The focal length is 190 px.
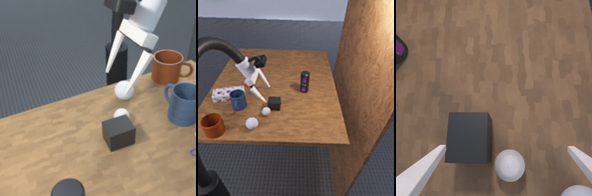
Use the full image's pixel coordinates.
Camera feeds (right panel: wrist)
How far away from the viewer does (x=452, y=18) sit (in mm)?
379

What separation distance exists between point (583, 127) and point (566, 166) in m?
0.067

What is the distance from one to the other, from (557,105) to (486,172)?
15.4 centimetres

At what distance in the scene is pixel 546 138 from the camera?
29.3 cm

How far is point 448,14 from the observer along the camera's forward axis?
38.2 cm

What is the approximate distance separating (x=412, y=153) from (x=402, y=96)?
102mm

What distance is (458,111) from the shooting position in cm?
31.9

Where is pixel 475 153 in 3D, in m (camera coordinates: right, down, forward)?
(-0.023, 0.070, 0.240)

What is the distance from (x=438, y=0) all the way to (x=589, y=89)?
34.3 centimetres

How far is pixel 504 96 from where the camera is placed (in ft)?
1.050

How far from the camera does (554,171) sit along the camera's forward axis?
0.278 metres

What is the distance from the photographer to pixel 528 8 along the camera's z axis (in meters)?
0.370

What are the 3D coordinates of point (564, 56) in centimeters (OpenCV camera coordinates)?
(12.5, -7.3, 33.2)

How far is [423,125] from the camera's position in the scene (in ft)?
1.041

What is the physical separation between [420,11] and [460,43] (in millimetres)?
119

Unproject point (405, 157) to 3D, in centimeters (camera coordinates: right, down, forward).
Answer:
(-14.1, 9.4, 30.5)

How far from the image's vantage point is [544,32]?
1.150ft
